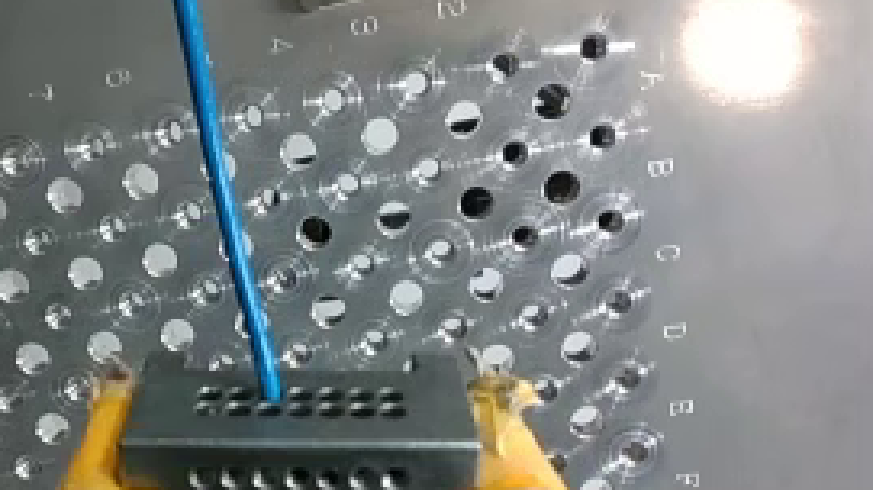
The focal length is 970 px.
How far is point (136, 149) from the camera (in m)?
0.24
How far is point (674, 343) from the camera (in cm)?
26.2
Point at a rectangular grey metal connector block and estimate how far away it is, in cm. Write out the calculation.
Pixel: (362, 449)
Edge pixels: (124, 435), (475, 435)
Size in pixels = 475 - 124 = 351 px
Real size ≈ 4.1 cm
Depth = focal length · real size / size in pixels = 970 · 4.1 / 351 = 11.3 cm
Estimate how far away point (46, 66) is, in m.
0.24
